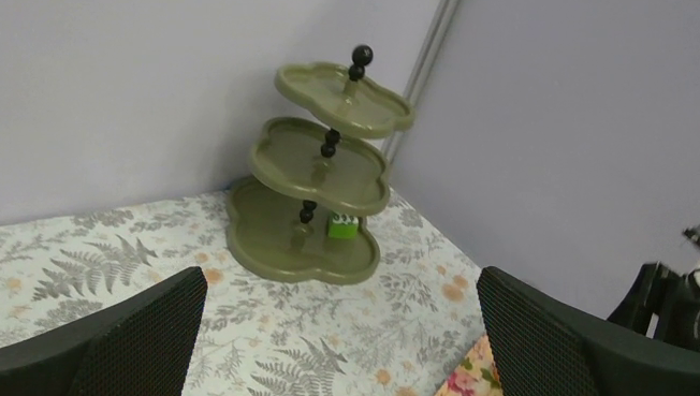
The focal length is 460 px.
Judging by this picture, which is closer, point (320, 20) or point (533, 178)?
point (320, 20)

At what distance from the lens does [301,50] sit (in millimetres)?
743

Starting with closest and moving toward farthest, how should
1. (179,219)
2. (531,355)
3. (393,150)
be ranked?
(531,355)
(179,219)
(393,150)

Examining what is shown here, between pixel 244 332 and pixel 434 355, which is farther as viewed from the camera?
pixel 434 355

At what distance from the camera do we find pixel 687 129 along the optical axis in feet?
2.149

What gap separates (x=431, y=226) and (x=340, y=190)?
32.0 centimetres

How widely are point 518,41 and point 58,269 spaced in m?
0.788

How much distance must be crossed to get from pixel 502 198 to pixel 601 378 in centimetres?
83.9

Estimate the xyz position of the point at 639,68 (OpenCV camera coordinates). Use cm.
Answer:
(42.9, -19.2, 68.5)

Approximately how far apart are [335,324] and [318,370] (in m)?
0.083

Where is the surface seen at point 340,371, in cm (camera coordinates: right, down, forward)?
(-1.1, 22.1, 57.9)

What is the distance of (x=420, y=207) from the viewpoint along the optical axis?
1026 millimetres

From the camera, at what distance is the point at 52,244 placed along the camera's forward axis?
1.973 ft

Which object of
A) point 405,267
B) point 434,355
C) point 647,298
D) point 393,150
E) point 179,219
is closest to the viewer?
point 647,298

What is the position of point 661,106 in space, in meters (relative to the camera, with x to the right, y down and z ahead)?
(0.456, -0.133, 0.673)

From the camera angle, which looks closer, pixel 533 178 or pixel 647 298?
pixel 647 298

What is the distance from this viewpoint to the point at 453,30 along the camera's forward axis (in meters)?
0.896

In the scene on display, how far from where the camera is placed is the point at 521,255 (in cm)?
87.1

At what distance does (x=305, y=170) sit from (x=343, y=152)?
105 mm

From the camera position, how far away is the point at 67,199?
25.24 inches

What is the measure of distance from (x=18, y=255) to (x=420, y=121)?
2.426ft

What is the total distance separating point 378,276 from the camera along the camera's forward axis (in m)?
0.751

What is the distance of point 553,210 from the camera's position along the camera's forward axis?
812 mm
